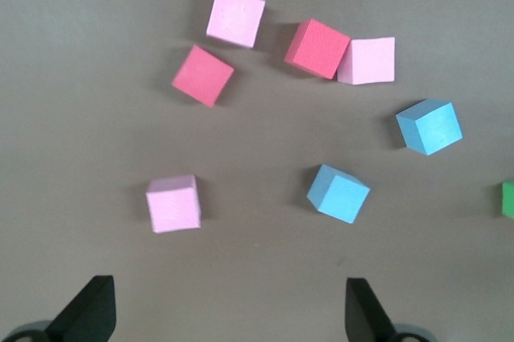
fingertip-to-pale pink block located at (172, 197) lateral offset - left by 0.103m
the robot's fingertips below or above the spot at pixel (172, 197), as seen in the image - below
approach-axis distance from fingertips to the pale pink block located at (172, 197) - 0.370m
